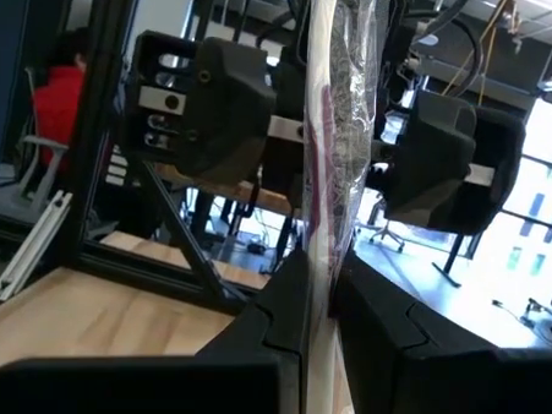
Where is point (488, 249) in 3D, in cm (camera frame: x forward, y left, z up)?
(463.6, -253.3, -50.1)

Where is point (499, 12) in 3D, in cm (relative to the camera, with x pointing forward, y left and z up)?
(391.2, -227.0, 196.5)

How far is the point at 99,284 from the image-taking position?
553 millimetres

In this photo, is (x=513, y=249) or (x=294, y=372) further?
(x=513, y=249)

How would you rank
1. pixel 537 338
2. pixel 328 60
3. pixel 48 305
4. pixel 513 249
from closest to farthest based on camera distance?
1. pixel 328 60
2. pixel 48 305
3. pixel 537 338
4. pixel 513 249

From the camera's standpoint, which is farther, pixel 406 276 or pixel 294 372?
pixel 406 276

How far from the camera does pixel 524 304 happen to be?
379.6 centimetres

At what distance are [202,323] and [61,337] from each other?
6.62 inches

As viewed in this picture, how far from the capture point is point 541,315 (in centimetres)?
357.8

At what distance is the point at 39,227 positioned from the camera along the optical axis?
519 millimetres

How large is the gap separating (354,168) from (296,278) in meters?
0.051

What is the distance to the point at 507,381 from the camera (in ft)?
0.113

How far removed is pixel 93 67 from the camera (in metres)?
0.511

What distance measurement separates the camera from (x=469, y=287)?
3.811 meters

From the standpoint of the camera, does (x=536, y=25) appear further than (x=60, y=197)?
Yes

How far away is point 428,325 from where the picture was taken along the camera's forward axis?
6.4 centimetres

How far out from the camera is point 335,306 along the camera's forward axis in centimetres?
9.4

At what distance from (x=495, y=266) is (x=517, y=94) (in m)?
1.982

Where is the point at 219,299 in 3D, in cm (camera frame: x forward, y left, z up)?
(58.4, 8.1, -13.4)

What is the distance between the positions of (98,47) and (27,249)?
10.53 inches

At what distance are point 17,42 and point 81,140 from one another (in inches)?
126.11

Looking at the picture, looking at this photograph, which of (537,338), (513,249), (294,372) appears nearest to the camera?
(294,372)

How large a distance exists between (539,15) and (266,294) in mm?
4986
